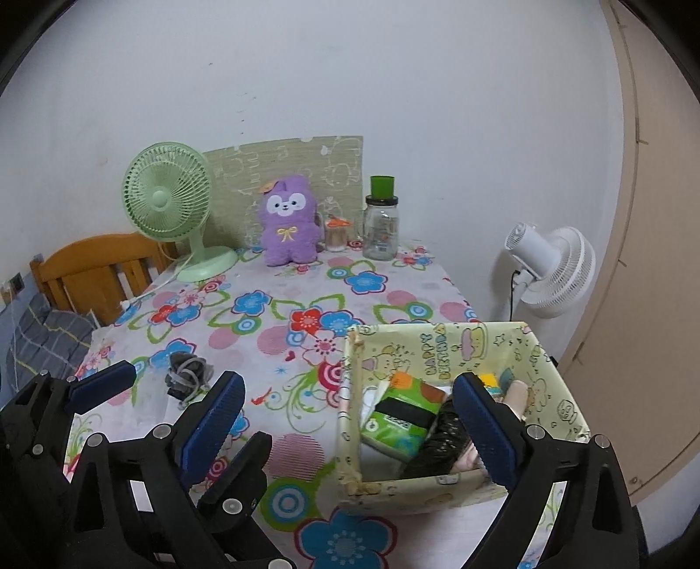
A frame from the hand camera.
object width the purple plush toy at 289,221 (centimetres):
13
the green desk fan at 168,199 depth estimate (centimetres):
41
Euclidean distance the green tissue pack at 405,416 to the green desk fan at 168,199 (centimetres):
53
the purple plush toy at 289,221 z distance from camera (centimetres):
57
